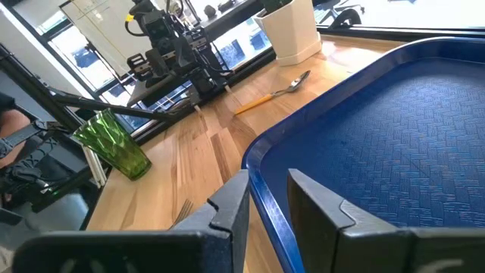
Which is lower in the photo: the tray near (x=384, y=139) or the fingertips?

The fingertips.

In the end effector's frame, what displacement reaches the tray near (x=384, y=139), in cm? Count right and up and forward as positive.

15.8, -5.2, 18.5

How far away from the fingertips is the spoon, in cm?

43.6

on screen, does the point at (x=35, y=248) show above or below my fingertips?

Below.

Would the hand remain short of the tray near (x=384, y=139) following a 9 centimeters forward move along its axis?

Yep.

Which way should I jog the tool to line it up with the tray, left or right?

right

